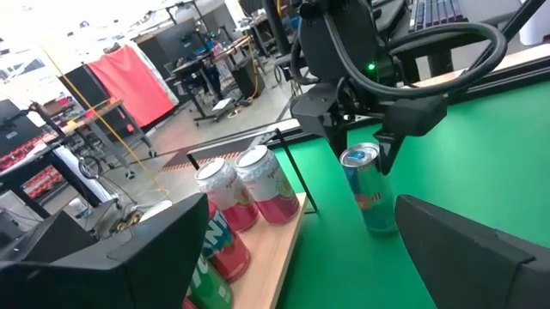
### In a coordinate system for this image where y increases upward, would the Red Bull can at column 359, row 158 get a lower y value than the green can at column 210, row 296? Return JSON.
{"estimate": "no"}

### In a horizontally flipped copy of this photo, which side would the green can at column 210, row 296 be on compared with the Red Bull can at column 359, row 158, left or right? Return JSON.
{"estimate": "right"}

